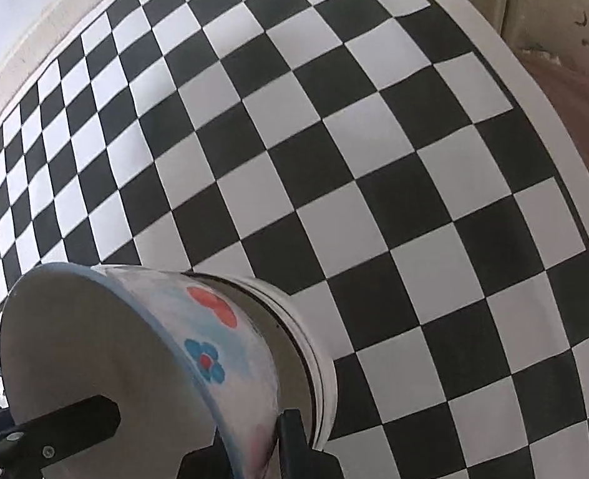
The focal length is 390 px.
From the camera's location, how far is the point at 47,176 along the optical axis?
292 mm

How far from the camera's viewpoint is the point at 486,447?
6.50 inches

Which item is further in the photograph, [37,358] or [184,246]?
[184,246]

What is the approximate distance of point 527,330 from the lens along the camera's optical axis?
0.168m

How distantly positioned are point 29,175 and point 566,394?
17.51 inches

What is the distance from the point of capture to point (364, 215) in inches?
7.95

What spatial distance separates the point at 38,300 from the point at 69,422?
0.156 feet

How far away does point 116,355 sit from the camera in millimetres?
145

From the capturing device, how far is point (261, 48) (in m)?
0.234

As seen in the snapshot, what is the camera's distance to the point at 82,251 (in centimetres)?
26.6

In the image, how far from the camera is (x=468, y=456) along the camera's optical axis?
16.7 cm

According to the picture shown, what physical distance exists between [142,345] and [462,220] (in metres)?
0.164

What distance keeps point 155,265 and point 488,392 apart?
21.3 cm

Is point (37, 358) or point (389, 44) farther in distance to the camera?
point (389, 44)

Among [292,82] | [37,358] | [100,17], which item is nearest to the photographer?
[37,358]

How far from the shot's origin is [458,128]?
19.1 centimetres

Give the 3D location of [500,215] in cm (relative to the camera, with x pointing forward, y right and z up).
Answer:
(17.9, 10.6, 1.7)

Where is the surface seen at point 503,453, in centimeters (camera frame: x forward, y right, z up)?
(16.1, 11.6, -10.6)

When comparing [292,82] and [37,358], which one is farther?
[292,82]

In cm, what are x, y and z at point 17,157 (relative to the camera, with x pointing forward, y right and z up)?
(31.5, -27.4, 10.0)

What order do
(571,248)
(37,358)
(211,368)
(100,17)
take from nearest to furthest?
(211,368) < (37,358) < (571,248) < (100,17)

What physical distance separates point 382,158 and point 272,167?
63 mm

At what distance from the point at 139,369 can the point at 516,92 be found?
24.0 cm
